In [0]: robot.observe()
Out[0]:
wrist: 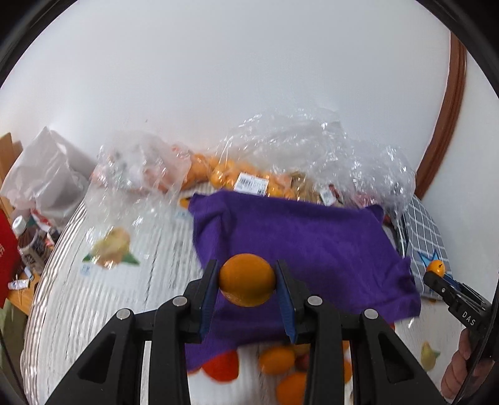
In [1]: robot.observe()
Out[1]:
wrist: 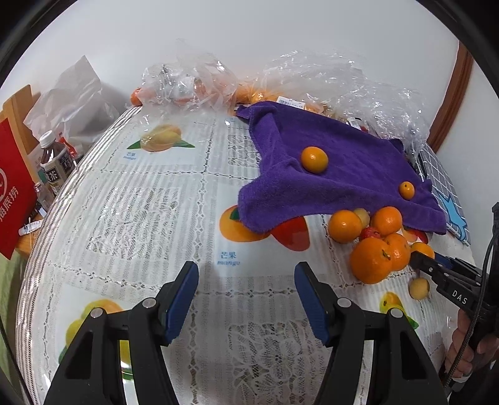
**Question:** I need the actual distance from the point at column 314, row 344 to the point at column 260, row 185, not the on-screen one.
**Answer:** 13 cm

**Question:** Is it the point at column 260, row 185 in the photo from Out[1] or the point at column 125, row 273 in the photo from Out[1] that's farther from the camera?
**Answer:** the point at column 260, row 185 in the photo from Out[1]

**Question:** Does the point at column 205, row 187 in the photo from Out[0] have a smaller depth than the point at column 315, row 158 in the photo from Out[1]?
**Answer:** nope

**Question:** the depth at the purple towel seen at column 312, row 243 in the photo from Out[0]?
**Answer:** 30 cm

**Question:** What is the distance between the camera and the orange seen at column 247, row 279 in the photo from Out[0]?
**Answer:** 10 cm

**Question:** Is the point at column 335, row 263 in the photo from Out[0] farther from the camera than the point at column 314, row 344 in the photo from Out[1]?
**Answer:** yep

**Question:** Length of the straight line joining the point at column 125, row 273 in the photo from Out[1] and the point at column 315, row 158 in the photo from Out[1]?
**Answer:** 22 cm

